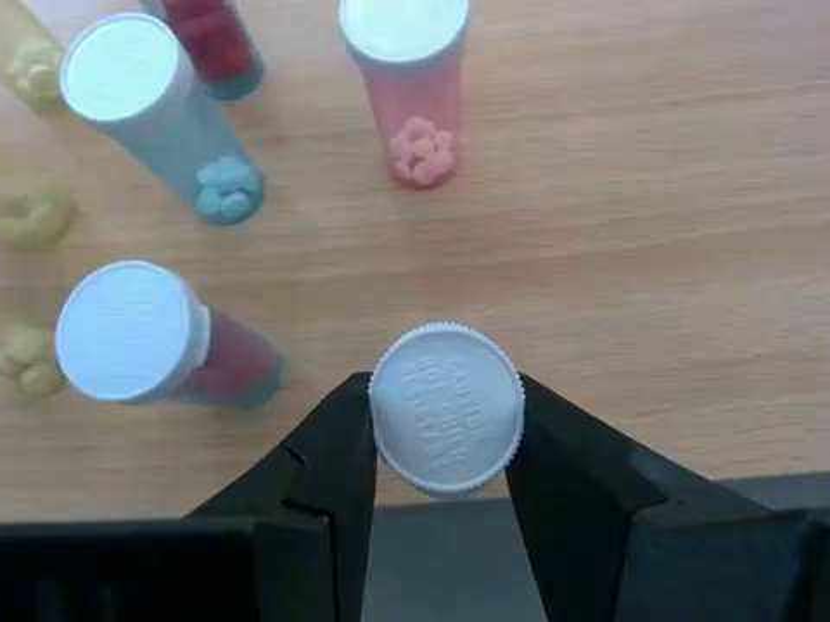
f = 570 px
Estimate how far from the lens the pink bottle at (407, 35) is. 4.4 inches
How much jaw opening does the white cap at (445, 379) require? 1.1 inches
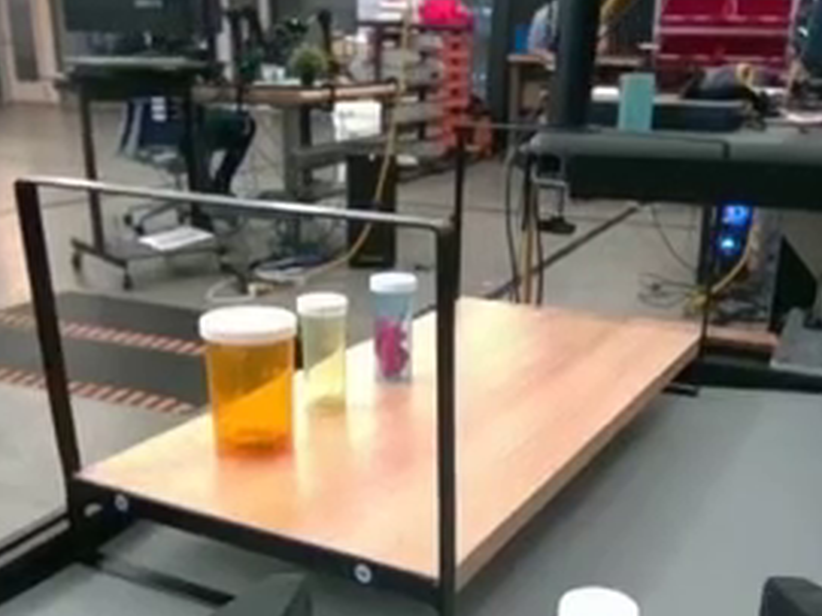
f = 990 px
Estimate how far from the lens the yellowish bottle at (244, 332) is. 18.6 inches
How much jaw opening does the yellowish bottle at (244, 332) require? 1.6 inches
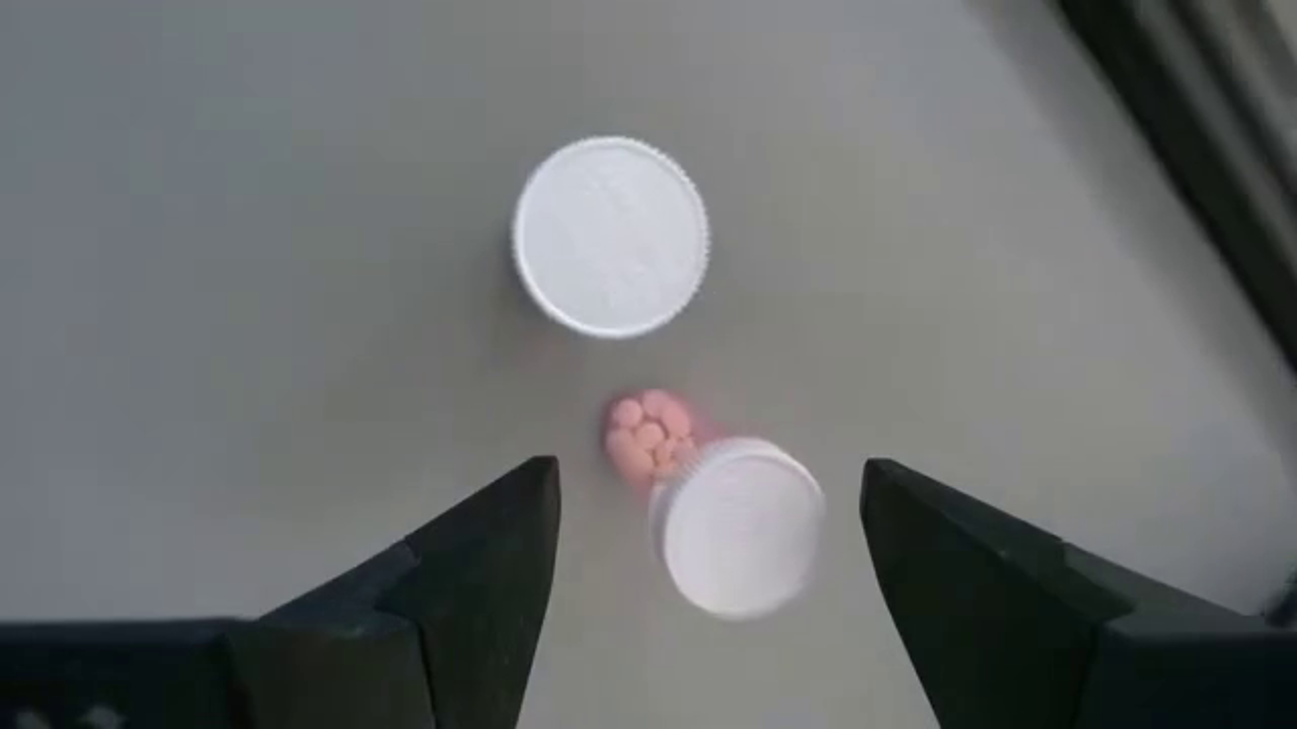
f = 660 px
Estimate how far from the lens the white cap at (611, 215) is. 3.3 inches
